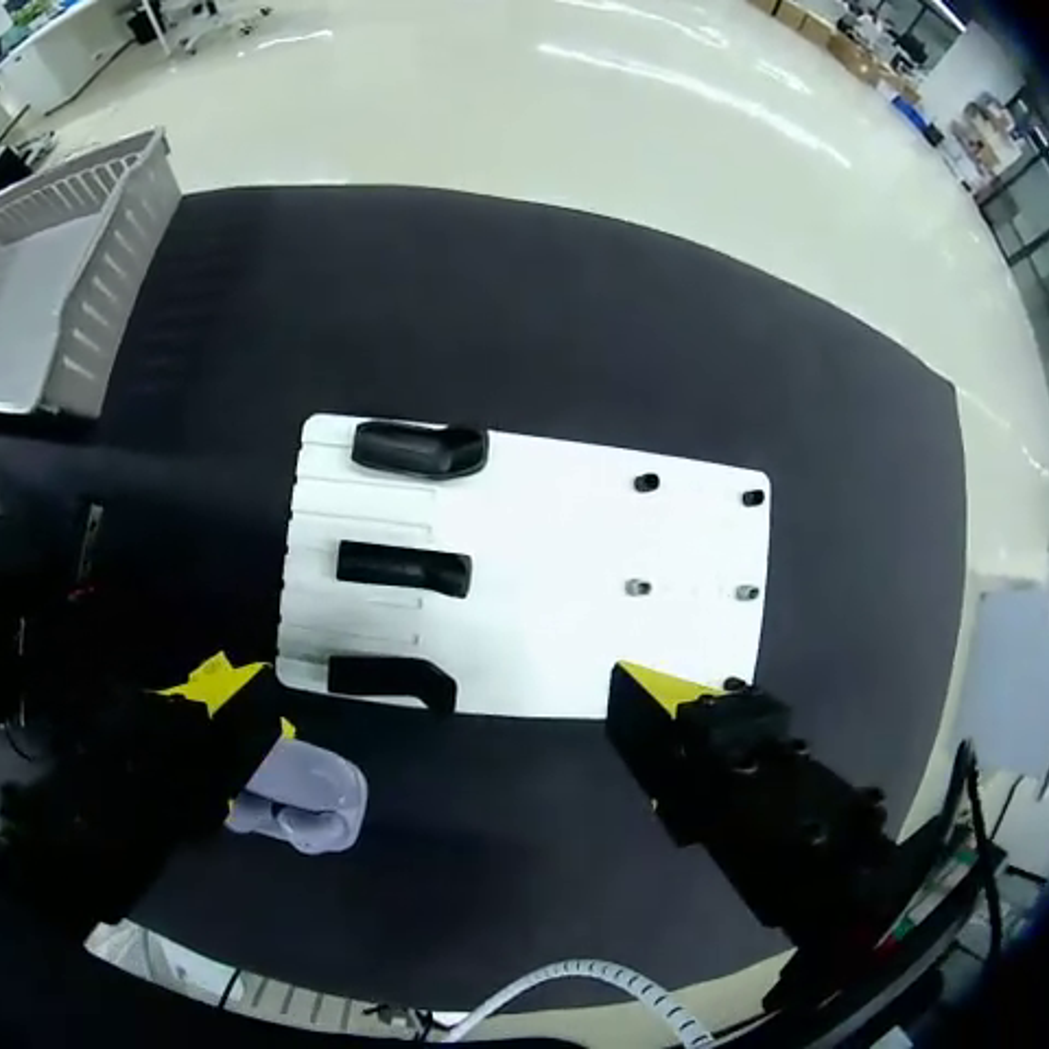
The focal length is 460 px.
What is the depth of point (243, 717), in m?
0.090
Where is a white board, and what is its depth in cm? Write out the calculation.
Position in the image: (556, 525)
Opposite edges: (509, 714), (541, 439)
Size in the image = √((541 - 509)² + (714 - 439)²) = 277 px
True size ≈ 15.6 cm
Distance = focal length × true size / size in the image = 460 × 15.6 / 277 = 25.9 cm
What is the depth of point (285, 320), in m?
0.265
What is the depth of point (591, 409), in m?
0.263
